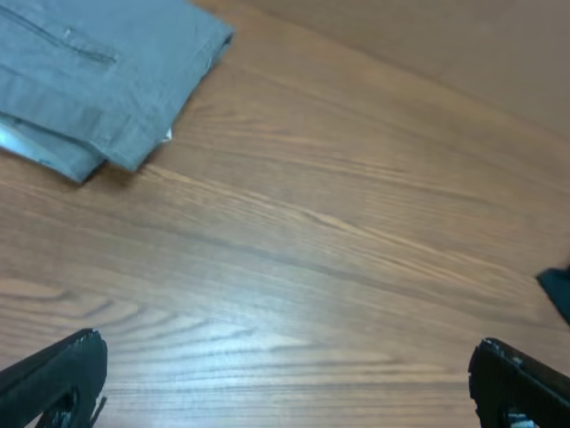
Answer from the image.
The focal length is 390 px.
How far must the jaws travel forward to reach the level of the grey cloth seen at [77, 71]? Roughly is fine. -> 35 centimeters from the fingertips.
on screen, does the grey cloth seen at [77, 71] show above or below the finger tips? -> The grey cloth seen at [77, 71] appears above the finger tips in the image.
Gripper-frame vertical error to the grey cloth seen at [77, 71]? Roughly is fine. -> It's 3 centimeters up.
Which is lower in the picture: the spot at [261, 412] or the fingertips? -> The spot at [261, 412] is lower in the picture.
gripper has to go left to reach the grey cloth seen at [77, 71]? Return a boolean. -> True
